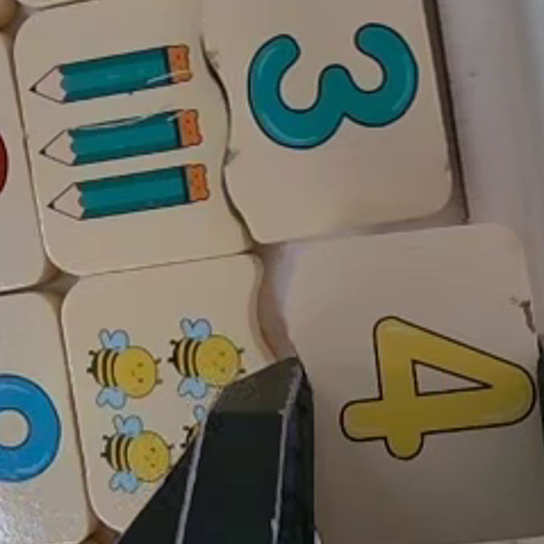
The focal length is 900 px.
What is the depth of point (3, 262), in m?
0.121
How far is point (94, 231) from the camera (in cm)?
11.9
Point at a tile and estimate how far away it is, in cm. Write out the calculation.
Position in the image: (121, 101)
Opposite edges: (104, 0), (150, 265)
Size in the image = √((150 - 104)² + (265 - 0)²) = 269 px
Physical size ≈ 3.5 cm
Distance = focal length × physical size / size in the image = 900 × 3.5 / 269 = 11.7 cm
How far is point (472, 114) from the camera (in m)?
0.113
